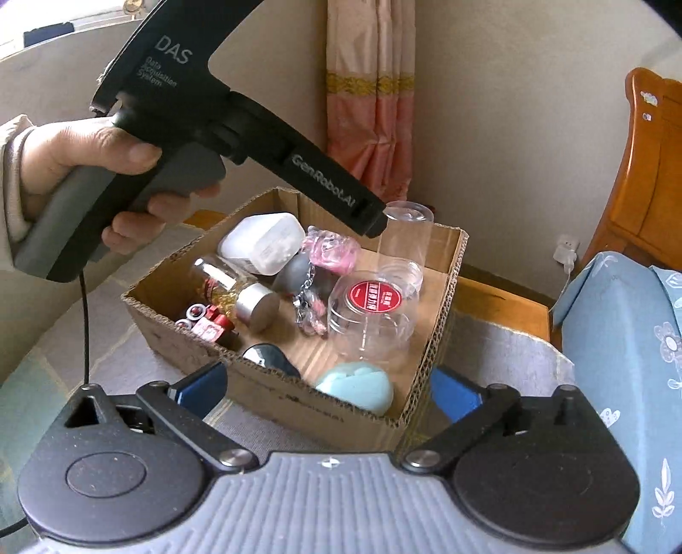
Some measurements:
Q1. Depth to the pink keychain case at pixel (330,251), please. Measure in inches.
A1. 11.3 in

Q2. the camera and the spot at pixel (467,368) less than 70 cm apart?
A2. yes

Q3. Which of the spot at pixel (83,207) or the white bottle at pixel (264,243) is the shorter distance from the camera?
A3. the spot at pixel (83,207)

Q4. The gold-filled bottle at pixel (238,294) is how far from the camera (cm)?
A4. 27.3 cm

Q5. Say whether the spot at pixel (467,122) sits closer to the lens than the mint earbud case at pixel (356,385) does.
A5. no

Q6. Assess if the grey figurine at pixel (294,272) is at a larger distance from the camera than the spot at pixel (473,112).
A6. no

